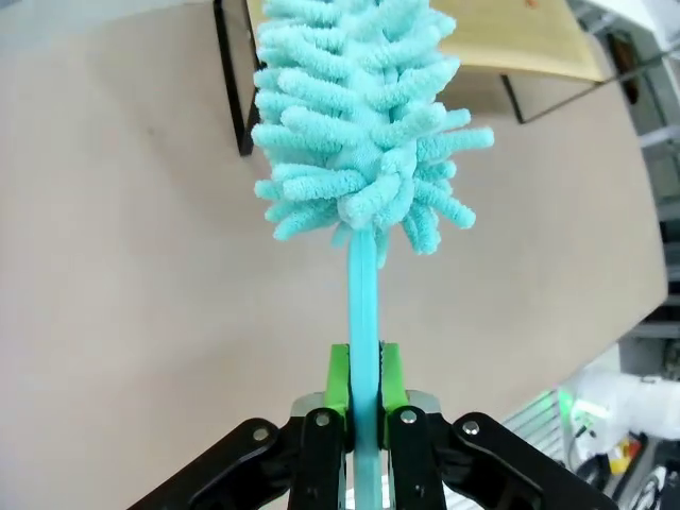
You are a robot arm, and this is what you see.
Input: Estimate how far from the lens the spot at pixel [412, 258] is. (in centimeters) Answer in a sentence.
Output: Looking through the camera, the spot at pixel [412, 258] is about 43.7 centimeters away.
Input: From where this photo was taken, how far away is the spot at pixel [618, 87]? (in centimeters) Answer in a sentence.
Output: The spot at pixel [618, 87] lies at roughly 63.3 centimeters from the camera.
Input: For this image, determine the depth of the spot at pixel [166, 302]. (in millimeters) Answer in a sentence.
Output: The range from the camera to the spot at pixel [166, 302] is 347 millimeters.
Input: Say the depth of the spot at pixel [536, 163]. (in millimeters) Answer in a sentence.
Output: The distance between the lens and the spot at pixel [536, 163] is 514 millimeters.
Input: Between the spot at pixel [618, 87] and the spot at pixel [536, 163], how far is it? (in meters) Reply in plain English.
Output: Straight-line distance, the spot at pixel [536, 163] to the spot at pixel [618, 87]: 0.425 meters.
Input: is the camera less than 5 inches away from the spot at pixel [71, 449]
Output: No
